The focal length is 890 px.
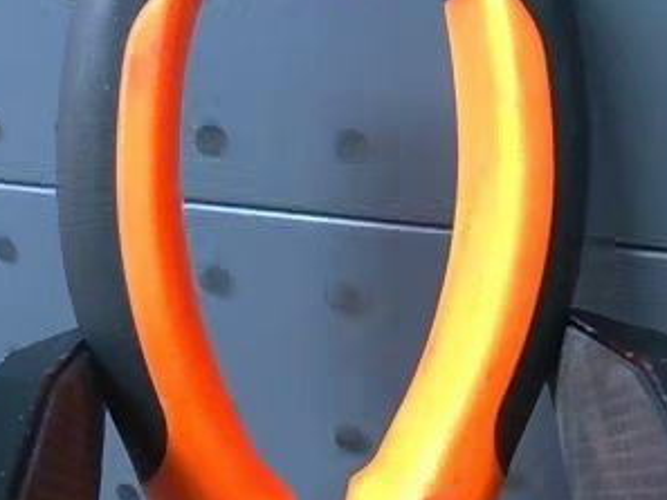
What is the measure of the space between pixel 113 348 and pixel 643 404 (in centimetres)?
4.8

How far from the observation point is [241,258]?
15.2 centimetres

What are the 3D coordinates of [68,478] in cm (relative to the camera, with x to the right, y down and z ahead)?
(-2.4, 2.1, 7.8)

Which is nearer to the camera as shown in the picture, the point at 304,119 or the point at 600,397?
the point at 600,397

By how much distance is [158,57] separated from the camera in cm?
8.4

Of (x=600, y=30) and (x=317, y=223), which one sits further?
(x=317, y=223)

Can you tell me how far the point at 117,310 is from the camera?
0.274 feet

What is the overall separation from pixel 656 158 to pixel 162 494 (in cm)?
7.8

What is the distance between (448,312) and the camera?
9.1 cm

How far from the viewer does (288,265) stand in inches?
5.83

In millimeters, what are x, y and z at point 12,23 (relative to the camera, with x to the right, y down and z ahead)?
(-57, -40, 154)

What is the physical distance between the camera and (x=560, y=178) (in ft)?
0.294

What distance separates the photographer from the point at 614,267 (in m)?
0.128

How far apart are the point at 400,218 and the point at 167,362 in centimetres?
6.2

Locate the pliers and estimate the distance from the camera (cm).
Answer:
(472, 301), 8.9 cm

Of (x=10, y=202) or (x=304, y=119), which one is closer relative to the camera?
(x=304, y=119)

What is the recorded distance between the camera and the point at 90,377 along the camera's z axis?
8.5cm
